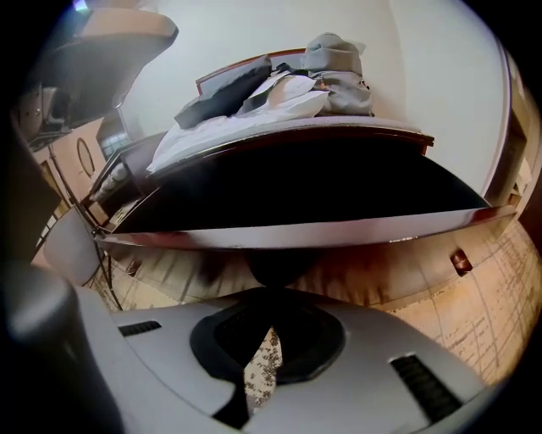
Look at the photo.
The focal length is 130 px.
Farther one, pixel (199, 121) or pixel (278, 116)? Reply in plain English.
I think pixel (199, 121).
Farther one, pixel (163, 134) or pixel (196, 125)? Reply in plain English.
I think pixel (163, 134).
Farther one, pixel (208, 173) or pixel (212, 110)? Reply in plain English.
I think pixel (212, 110).
how far is pixel (196, 125) from pixel (208, 173) in real life
Reply in plain English.
It's about 33.5 centimetres.
Quick one: depth of pixel (319, 127)? Reply in plain English.
22.7 centimetres or so.
